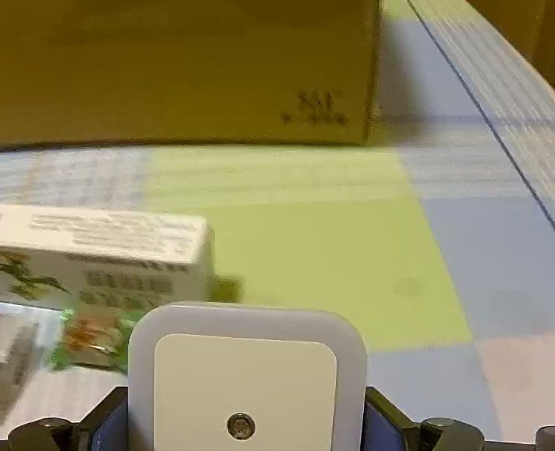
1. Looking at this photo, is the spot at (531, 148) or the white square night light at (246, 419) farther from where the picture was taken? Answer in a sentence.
When the spot at (531, 148) and the white square night light at (246, 419) are compared by camera distance, the farther is the spot at (531, 148).
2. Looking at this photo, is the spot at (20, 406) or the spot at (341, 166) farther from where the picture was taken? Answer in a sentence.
When the spot at (20, 406) and the spot at (341, 166) are compared by camera distance, the farther is the spot at (341, 166).
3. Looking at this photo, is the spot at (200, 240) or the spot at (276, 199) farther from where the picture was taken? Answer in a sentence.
When the spot at (200, 240) and the spot at (276, 199) are compared by camera distance, the farther is the spot at (276, 199).
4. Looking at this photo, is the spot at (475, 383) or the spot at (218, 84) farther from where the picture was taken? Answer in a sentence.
When the spot at (475, 383) and the spot at (218, 84) are compared by camera distance, the farther is the spot at (218, 84).
